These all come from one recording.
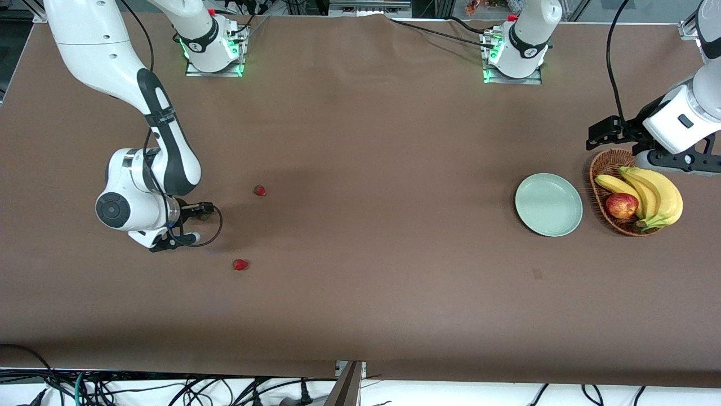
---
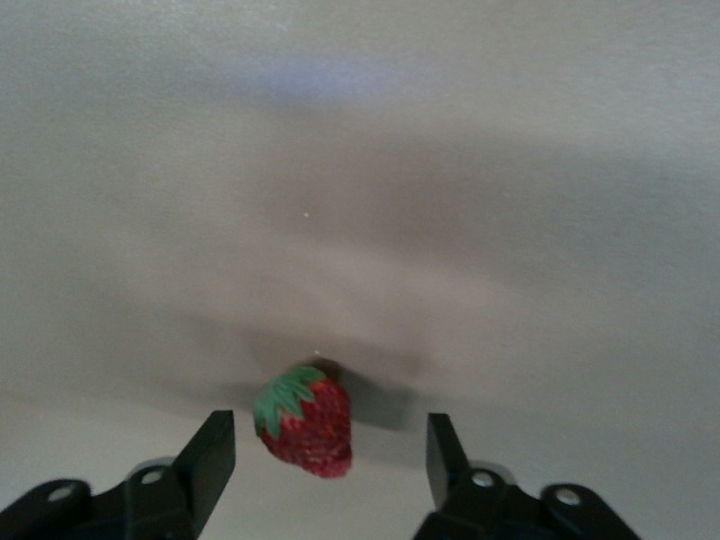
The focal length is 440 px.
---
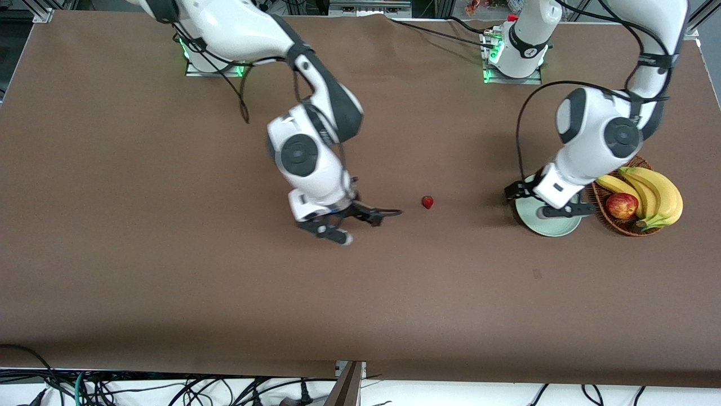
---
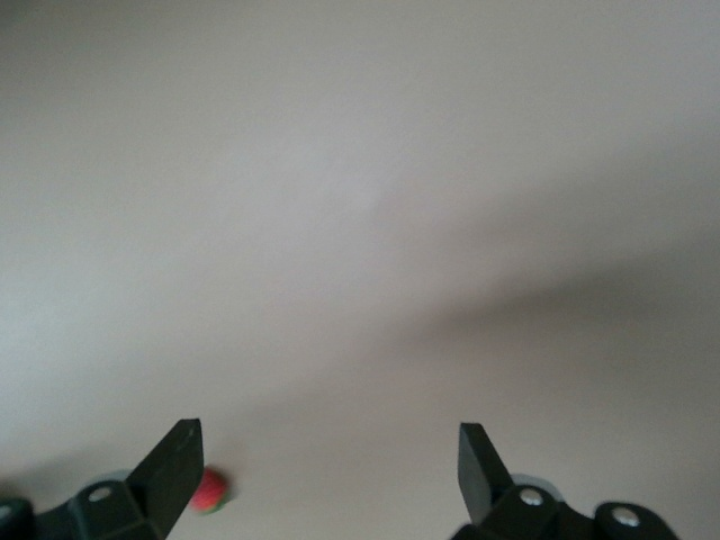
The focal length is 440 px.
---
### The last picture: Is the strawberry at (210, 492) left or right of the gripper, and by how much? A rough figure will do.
13 centimeters to the left

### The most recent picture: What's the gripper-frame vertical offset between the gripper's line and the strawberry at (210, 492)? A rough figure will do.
17 centimeters down

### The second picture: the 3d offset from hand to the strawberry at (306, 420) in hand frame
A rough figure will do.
1 centimeter to the left; 1 centimeter up; 2 centimeters back

